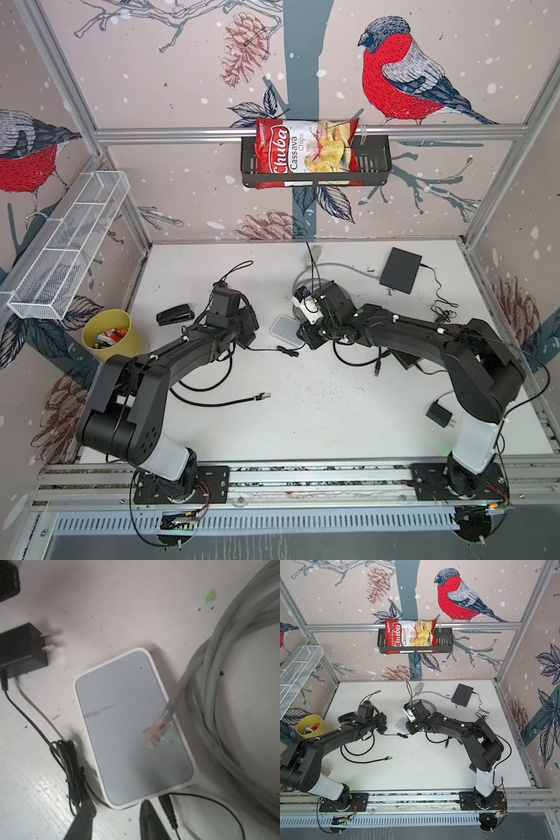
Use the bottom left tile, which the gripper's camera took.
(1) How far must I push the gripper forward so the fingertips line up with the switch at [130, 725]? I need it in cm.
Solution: About 5.8 cm.
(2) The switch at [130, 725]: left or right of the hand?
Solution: Right.
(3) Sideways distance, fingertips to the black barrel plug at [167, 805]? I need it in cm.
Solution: Right: 3.7 cm.
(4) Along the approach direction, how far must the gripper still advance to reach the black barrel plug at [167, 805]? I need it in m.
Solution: About 0.027 m.
